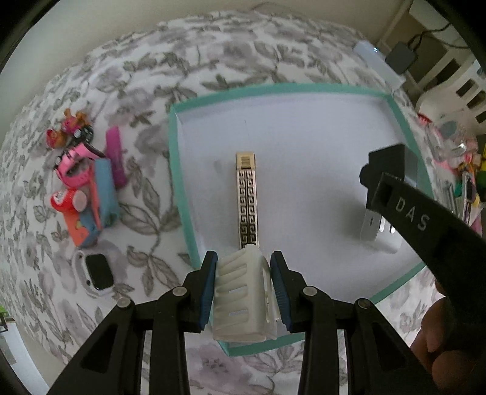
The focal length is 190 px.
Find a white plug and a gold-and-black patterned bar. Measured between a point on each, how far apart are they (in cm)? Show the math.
White plug: at (380, 231), depth ~ 13.4 cm
Gold-and-black patterned bar: at (248, 200), depth ~ 14.3 cm
Gap across the image ~ 12.3 cm
Depth gap = 14.3 - 13.4 = 0.9 cm
Straight-line distance = sqrt(gap across the image**2 + depth gap**2) = sqrt(12.3**2 + 0.9**2) = 12.3 cm
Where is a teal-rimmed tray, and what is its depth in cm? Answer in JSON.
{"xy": [179, 182], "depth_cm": 14.1}
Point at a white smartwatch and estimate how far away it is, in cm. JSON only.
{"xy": [97, 273], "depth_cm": 13.2}
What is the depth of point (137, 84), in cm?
17.4
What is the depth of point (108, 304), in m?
0.15
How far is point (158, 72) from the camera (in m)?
0.19
